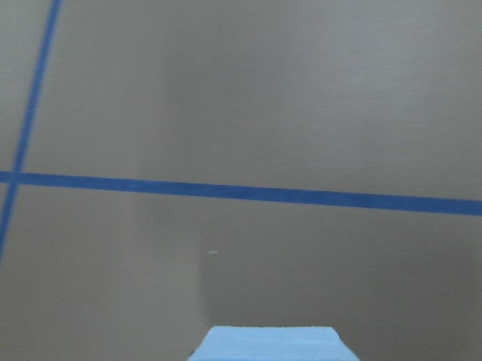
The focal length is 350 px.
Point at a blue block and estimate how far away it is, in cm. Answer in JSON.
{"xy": [224, 344], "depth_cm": 14.5}
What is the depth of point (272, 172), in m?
0.257
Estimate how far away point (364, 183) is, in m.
0.244
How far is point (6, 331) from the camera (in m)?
0.268
